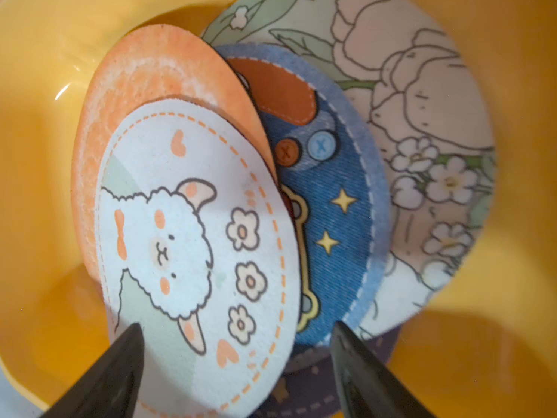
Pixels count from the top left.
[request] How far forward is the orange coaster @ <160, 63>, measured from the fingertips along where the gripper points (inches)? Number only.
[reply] 4.2
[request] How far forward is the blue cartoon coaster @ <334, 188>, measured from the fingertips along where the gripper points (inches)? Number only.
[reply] 1.7
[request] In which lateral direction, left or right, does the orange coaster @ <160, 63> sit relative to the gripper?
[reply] left
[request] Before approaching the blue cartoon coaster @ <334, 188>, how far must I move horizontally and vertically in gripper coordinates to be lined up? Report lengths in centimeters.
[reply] 4.2 to the right / 3.8 up
